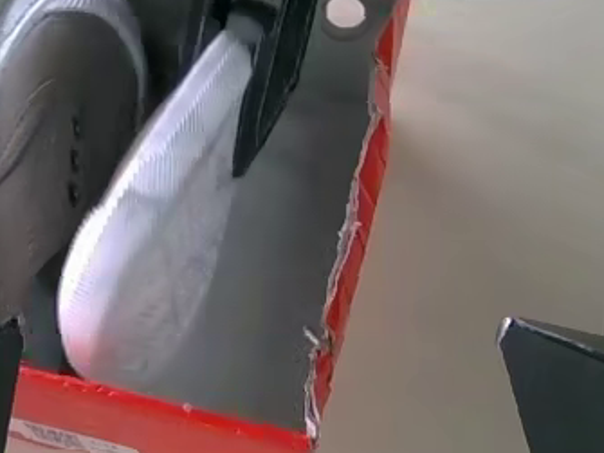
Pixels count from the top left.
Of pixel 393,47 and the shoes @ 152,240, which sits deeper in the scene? pixel 393,47
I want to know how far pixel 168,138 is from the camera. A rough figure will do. 21cm
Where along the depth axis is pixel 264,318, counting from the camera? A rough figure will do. 26cm
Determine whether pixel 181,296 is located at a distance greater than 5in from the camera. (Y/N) Y
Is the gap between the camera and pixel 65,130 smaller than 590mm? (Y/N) Y
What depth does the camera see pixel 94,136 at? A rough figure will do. 26cm
